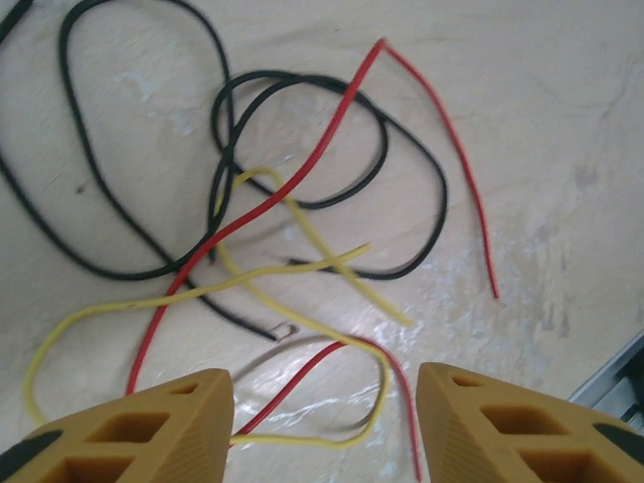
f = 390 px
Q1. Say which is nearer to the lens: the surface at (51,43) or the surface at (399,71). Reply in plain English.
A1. The surface at (51,43), I think.

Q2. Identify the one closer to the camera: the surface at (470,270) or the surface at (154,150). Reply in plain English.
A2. That would be the surface at (154,150).

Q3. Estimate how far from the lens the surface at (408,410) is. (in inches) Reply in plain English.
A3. Estimated at 8.1 inches.

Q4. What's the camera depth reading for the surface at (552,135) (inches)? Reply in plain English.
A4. The depth is 9.8 inches.

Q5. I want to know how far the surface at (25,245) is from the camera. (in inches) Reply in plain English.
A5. Roughly 5.7 inches from the viewpoint.

